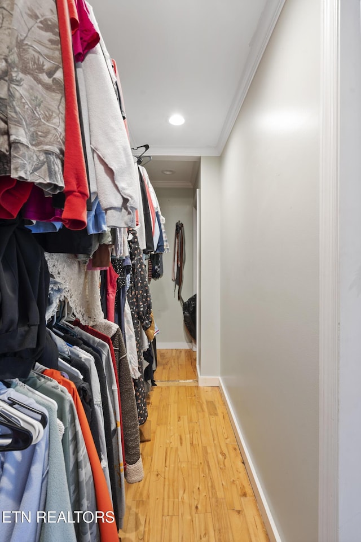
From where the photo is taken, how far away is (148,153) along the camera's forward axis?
2.96 metres

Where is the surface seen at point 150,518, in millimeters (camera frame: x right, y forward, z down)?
(-146, 1460, 1196)

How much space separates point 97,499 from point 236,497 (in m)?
1.02

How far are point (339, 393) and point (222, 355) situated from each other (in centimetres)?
214

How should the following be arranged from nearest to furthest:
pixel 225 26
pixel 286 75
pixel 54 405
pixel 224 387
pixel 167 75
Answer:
1. pixel 54 405
2. pixel 286 75
3. pixel 225 26
4. pixel 167 75
5. pixel 224 387

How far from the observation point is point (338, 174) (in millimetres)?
814

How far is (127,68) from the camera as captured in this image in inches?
69.4

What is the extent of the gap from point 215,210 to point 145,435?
2071mm

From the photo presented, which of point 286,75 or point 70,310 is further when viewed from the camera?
point 70,310

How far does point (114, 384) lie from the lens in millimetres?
1275

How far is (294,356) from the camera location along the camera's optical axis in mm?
1128

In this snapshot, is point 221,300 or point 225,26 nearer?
point 225,26

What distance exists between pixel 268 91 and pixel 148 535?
7.01 ft

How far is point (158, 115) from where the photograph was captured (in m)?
2.31

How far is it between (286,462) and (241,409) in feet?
2.79

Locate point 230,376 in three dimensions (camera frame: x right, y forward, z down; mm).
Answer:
(408, 2463, 860)

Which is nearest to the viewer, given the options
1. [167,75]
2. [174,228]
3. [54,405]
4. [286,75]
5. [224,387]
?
[54,405]

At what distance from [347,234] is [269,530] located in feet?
4.49

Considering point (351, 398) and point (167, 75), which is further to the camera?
point (167, 75)

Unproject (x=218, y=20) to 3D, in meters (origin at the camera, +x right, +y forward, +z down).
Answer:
(0.17, 1.40, -1.16)

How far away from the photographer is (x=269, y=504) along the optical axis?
1.39m

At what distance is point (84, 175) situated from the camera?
0.63m

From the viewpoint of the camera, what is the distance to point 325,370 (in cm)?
87
